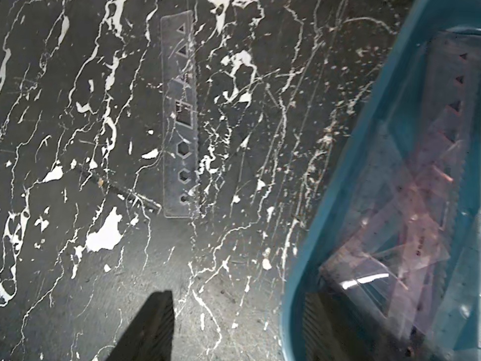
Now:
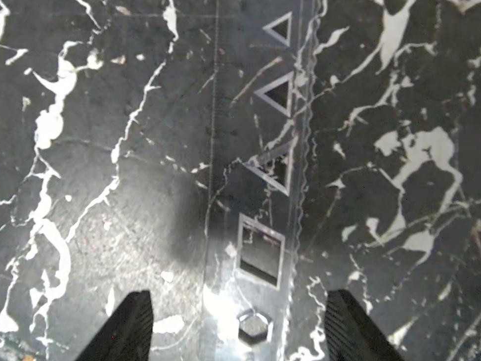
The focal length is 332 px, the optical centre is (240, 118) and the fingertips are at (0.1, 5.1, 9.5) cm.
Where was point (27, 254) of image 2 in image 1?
[101, 133]
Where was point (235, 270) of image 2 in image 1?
[175, 123]
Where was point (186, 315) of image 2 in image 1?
[158, 148]
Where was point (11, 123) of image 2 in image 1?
[98, 83]
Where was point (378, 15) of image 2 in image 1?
[214, 17]
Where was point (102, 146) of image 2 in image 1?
[126, 84]
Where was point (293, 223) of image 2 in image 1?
[194, 99]
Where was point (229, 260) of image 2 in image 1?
[172, 120]
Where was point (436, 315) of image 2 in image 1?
[259, 129]
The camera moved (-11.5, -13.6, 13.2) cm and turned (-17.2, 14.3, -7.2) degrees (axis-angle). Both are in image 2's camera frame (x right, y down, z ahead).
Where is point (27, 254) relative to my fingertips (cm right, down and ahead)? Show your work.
Same point in image 1: (101, 133)
Lens distortion: small
With the camera's turn undone = (101, 133) rotated by (17.2, -14.3, 7.2) degrees = (-14, -2)
Parallax in y = -2 - 254 = -256 px
Pixels from centre = -2 - 118 = -120 px
Depth = (focal length * move down - pixels from centre * move ahead) / parallax = (332 * (-13.6) - (-120) * 13.2) / (-256) = (-4515.2 - (-1584)) / (-256) = -2931.2 / (-256) = 11.4 cm
Right of the camera ≈ -7.3 cm
Down from the camera ≈ 4.4 cm
Offset = (right, down, depth) - fingertips = (-7.3, 4.4, 11.4) - (0.1, 5.1, 9.5) = (-7.4, -0.7, 1.9) cm
Between the fingers? no
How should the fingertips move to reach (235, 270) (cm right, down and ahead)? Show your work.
Same point in image 1: (175, 123)
Lens distortion: small
With the camera's turn undone = (175, 123) rotated by (17.2, -14.3, 7.2) degrees = (83, 1)
Parallax in y = 1 - 270 = -269 px
Pixels from centre = 1 - 118 = -117 px
Depth = (focal length * move down - pixels from centre * move ahead) / parallax = (332 * (-13.6) - (-117) * 13.2) / (-269) = (-4515.2 - (-1544.4)) / (-269) = -2970.8 / (-269) = 11.0 cm
Right of the camera ≈ -0.2 cm
Down from the camera ≈ 4.8 cm
Offset = (right, down, depth) - fingertips = (-0.2, 4.8, 11.0) - (0.1, 5.1, 9.5) = (-0.3, -0.3, 1.5) cm
Between the fingers? no
